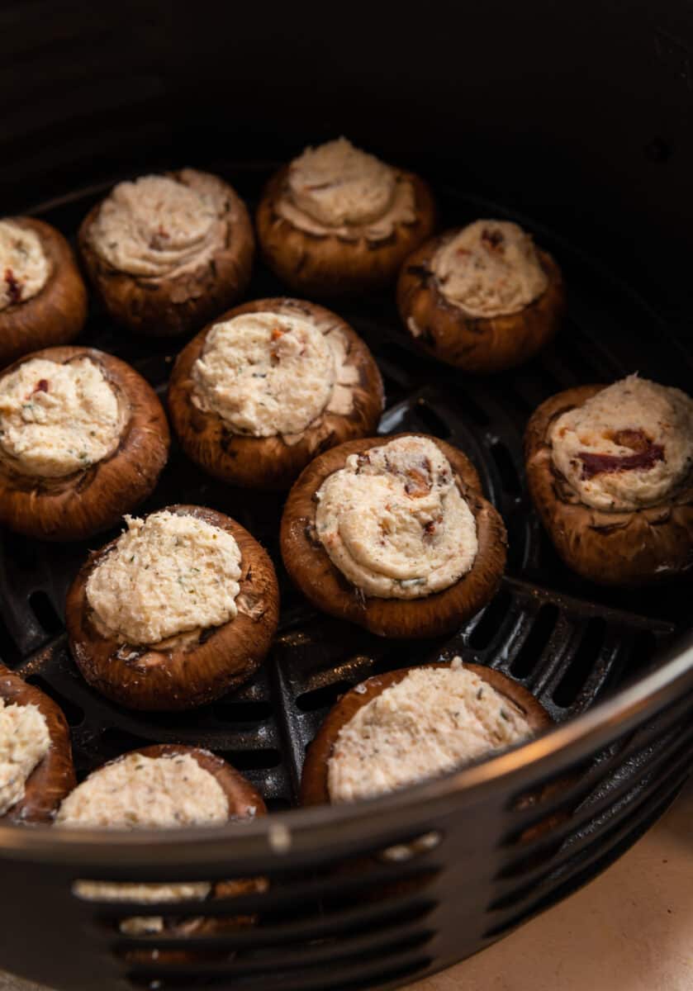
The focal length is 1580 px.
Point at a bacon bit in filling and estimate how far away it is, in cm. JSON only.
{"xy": [623, 461], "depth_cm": 34.3}
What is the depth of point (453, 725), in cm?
30.6
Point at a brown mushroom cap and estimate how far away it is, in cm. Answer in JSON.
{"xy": [376, 688], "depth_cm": 31.8}
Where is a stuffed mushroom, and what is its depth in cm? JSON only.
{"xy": [415, 730], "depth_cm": 30.5}
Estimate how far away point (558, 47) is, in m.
0.37
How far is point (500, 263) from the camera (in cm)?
37.8
